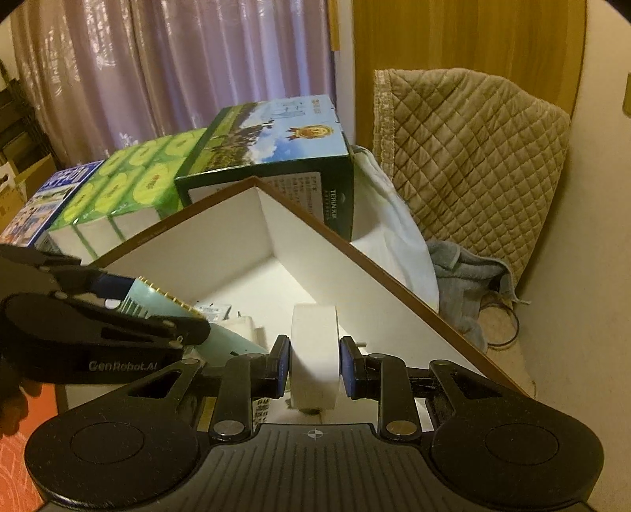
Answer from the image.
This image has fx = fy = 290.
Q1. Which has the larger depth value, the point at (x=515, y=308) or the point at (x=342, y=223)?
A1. The point at (x=515, y=308) is further away.

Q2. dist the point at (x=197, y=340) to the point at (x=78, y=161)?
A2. approx 190.8 cm

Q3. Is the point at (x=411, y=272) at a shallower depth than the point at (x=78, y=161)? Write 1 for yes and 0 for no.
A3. 1

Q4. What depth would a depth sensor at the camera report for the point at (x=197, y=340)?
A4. 17.4 cm from the camera.

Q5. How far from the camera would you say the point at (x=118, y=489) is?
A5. The point at (x=118, y=489) sits about 3.2 cm away.

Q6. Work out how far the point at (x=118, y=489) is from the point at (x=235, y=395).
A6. About 4.1 cm.

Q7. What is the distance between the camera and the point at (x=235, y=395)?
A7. 7.0 cm.

